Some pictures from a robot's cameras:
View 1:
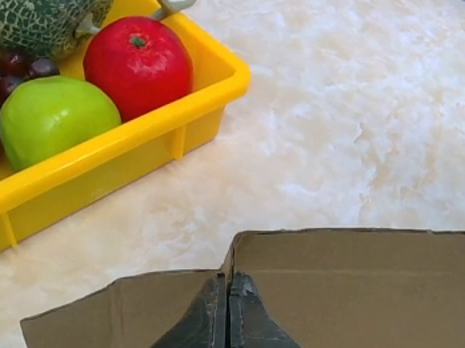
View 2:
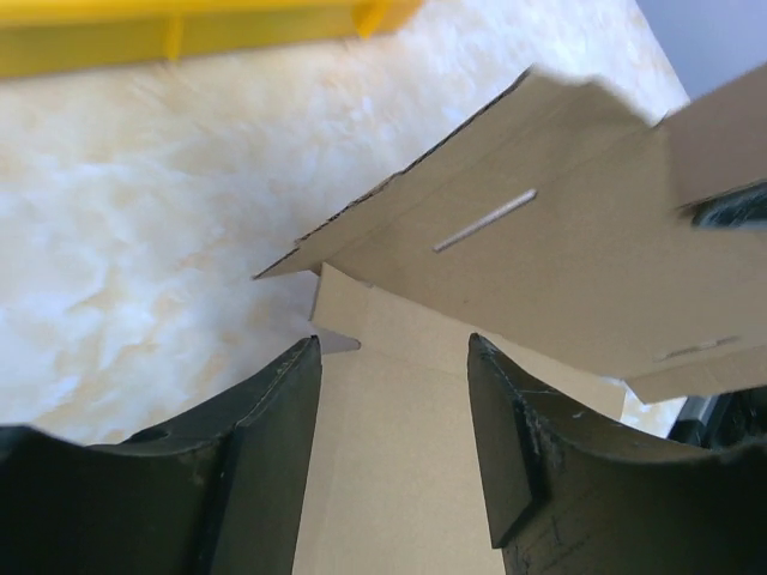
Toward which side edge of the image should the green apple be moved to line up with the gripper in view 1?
right
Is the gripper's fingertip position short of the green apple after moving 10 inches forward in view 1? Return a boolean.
false
